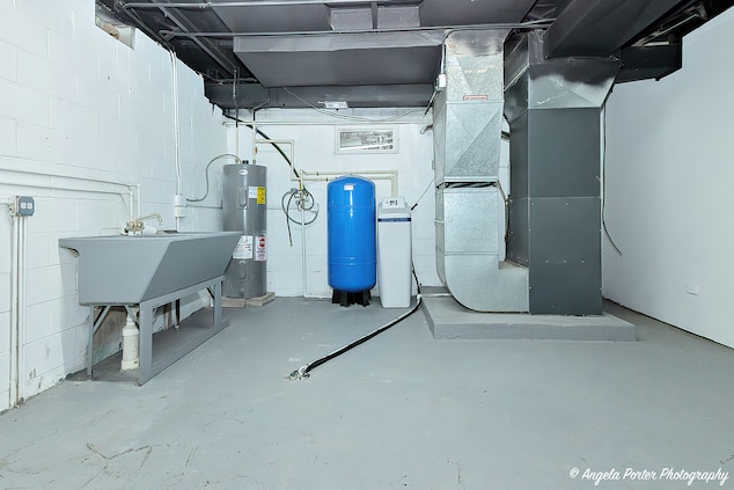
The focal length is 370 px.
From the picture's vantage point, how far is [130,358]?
235cm

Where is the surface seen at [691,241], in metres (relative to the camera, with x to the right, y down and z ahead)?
(2.66, -0.03, 3.00)

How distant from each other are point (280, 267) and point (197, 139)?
1721mm

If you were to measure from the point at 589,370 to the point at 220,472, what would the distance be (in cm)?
214

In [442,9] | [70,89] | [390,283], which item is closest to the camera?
[70,89]

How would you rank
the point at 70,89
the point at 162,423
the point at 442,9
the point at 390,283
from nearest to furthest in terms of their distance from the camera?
the point at 162,423
the point at 70,89
the point at 442,9
the point at 390,283

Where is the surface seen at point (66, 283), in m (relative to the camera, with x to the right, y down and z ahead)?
(-1.80, 0.23, 2.21)

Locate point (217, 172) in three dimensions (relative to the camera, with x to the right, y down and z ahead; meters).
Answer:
(-1.74, -0.85, 4.26)

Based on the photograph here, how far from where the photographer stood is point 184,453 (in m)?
1.49

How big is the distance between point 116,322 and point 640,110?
4.87 m

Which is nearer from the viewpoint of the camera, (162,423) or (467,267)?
(162,423)

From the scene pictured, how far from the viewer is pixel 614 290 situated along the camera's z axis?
160 inches

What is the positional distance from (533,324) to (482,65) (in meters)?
2.15

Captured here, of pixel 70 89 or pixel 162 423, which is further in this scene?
pixel 70 89

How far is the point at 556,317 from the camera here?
3.01 metres

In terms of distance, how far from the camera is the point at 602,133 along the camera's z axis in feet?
13.5

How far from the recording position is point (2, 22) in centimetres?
179

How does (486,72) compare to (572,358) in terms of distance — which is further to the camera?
(486,72)

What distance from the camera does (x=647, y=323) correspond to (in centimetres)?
327

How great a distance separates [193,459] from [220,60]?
3.67m

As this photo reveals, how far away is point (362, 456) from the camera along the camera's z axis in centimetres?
147

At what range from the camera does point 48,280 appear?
6.83ft

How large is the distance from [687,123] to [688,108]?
0.40ft
